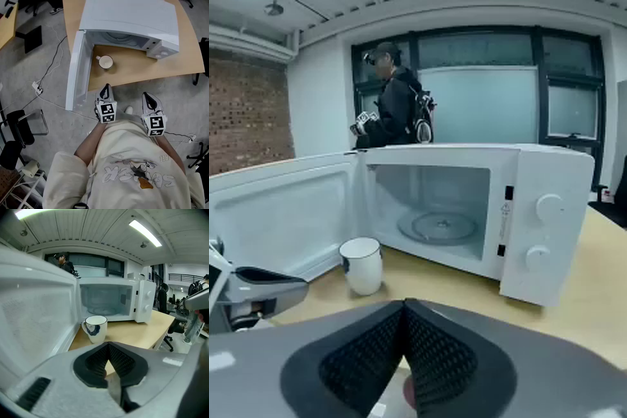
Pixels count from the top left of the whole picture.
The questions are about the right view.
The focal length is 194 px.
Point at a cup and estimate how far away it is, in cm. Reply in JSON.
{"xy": [362, 266], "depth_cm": 31.5}
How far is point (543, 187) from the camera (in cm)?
21.7
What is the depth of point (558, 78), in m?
1.737
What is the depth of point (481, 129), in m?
2.283
